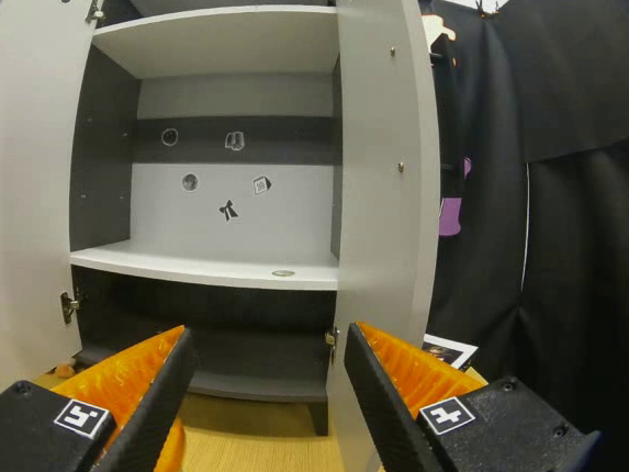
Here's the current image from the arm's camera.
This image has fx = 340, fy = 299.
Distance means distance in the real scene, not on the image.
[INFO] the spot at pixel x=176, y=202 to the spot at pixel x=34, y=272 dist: 0.421 meters
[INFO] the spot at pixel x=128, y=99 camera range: 0.631 meters
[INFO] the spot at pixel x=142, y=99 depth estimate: 0.693 meters
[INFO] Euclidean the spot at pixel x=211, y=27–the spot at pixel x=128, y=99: 0.333 meters
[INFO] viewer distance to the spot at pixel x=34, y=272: 0.377 meters
